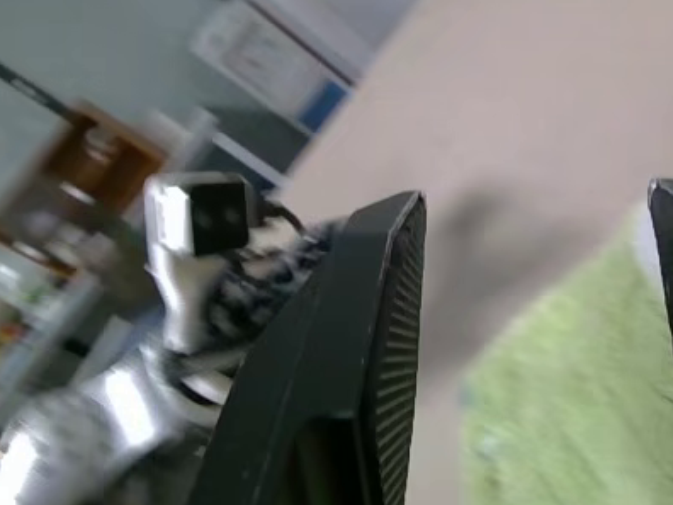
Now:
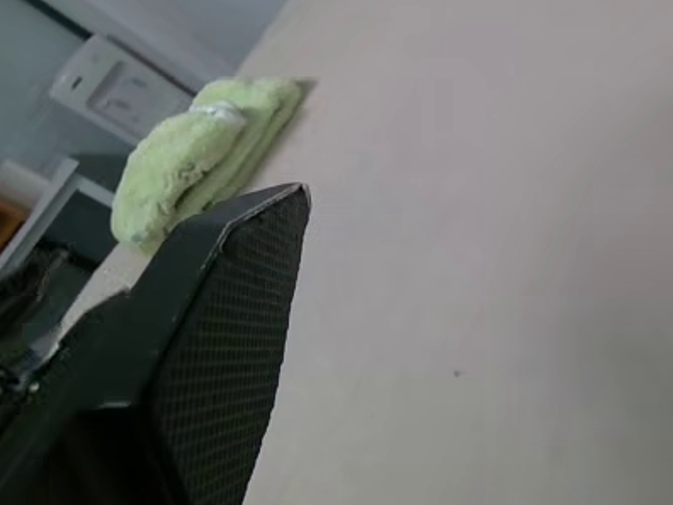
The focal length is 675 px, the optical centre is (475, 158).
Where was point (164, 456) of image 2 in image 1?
on the gripper
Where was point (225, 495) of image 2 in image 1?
on the gripper
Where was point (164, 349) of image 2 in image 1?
on the gripper
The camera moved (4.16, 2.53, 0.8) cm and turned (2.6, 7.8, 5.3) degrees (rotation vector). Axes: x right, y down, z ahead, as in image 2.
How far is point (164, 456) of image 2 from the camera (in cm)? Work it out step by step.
In image 1: it moves with the camera, so can't triangulate
Depth ≈ 5.8 cm
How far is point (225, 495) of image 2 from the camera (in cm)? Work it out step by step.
In image 1: it moves with the camera, so can't triangulate
Depth ≈ 7.0 cm
